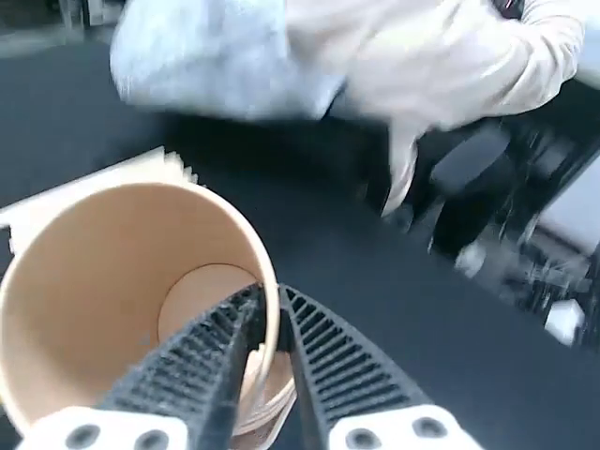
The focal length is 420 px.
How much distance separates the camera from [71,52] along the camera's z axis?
559 millimetres

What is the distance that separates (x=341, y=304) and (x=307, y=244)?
0.250 feet

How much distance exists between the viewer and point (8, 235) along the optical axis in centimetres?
38.0

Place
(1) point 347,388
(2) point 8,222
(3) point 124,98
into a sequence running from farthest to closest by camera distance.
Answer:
(3) point 124,98 → (2) point 8,222 → (1) point 347,388

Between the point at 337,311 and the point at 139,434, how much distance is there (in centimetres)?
34.8

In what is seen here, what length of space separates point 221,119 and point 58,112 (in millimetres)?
185

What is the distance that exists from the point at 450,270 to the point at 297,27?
0.999 ft

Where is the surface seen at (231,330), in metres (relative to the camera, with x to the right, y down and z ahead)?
(-0.021, 0.027, 0.111)

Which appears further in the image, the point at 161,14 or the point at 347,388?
the point at 161,14

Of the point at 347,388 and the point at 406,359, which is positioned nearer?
the point at 347,388

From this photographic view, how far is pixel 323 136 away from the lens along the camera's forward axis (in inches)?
22.62

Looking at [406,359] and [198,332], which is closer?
[198,332]

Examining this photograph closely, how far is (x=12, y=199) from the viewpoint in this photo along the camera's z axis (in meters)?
0.40

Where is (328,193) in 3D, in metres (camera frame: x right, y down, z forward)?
(0.021, -0.038, 0.509)

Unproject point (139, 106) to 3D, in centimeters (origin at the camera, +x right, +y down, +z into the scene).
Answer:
(-21.3, -14.8, 52.6)

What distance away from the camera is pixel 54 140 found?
1.510 ft

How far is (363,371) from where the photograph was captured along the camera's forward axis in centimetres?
9.4

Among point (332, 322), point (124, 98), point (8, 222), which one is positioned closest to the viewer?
point (332, 322)

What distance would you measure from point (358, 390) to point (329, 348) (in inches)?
0.56

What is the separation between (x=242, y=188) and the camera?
48.2 cm

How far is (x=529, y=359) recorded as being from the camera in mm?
430

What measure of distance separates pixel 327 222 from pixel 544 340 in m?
0.26

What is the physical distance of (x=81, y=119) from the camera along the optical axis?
1.603ft
